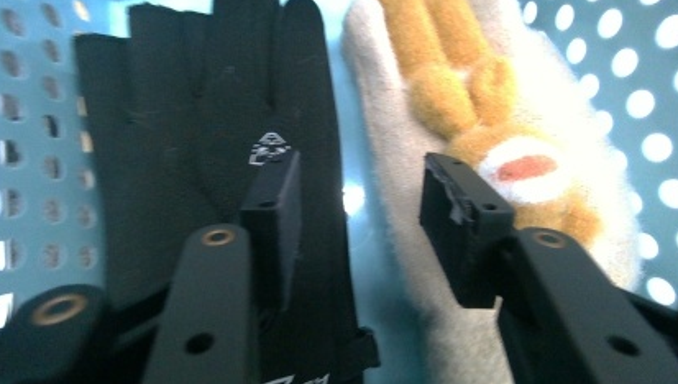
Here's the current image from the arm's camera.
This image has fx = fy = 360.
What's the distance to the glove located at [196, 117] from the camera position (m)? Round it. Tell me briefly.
Approximately 0.13 meters.
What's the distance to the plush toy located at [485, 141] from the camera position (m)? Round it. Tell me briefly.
Approximately 0.10 meters.
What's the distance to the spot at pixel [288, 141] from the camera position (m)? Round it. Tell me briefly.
Approximately 0.13 meters.
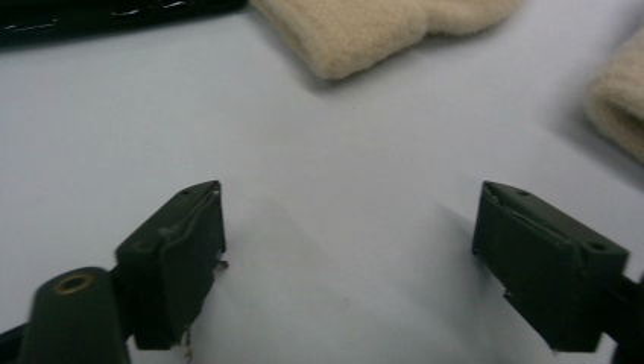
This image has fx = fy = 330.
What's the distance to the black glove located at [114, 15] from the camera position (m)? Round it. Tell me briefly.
Approximately 0.15 meters.
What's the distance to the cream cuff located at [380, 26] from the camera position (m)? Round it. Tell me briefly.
Approximately 0.13 meters.
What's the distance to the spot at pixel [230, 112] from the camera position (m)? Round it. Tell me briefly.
Approximately 0.13 meters.
